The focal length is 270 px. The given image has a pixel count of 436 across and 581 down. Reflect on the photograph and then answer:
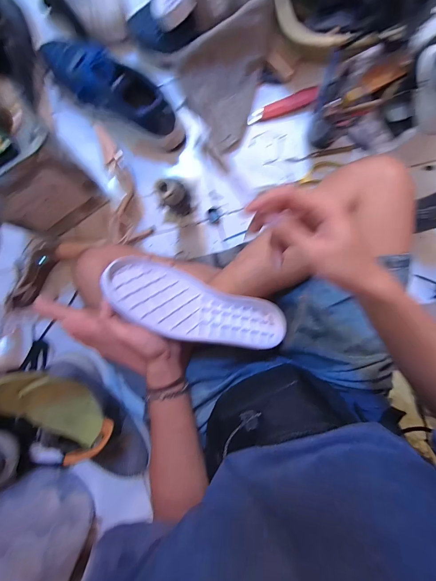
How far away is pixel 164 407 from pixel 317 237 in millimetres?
298

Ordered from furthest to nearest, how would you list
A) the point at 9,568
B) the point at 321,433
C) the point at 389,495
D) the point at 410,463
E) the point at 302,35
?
the point at 302,35 > the point at 9,568 > the point at 321,433 > the point at 410,463 > the point at 389,495

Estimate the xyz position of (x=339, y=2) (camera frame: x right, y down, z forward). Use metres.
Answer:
(0.211, -0.499, 0.474)

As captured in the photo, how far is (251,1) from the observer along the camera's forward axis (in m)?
0.494

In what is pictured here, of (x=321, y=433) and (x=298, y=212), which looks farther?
(x=321, y=433)

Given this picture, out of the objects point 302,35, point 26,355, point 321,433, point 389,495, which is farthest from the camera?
point 26,355

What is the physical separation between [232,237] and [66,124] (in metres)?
0.438

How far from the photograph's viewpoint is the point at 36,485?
546 mm

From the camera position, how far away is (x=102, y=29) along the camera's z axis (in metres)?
0.527

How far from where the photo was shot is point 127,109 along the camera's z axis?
1.718 feet

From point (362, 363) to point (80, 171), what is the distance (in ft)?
1.878

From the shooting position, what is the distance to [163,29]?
1.636 ft

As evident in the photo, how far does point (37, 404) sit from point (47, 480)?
0.207 m

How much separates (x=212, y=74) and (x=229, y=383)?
1.991 feet

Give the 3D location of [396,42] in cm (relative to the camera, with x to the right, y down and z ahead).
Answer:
(32.5, -45.3, 49.9)

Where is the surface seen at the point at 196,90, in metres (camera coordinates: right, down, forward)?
(-0.044, -0.415, 0.569)

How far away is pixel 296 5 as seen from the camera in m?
0.498

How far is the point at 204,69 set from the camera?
55.4 cm

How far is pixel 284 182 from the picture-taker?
1.967ft

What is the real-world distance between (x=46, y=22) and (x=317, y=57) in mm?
557

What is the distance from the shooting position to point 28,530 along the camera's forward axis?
47.3 cm

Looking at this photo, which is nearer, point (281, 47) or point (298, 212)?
point (298, 212)

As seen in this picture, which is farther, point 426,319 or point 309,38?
point 309,38
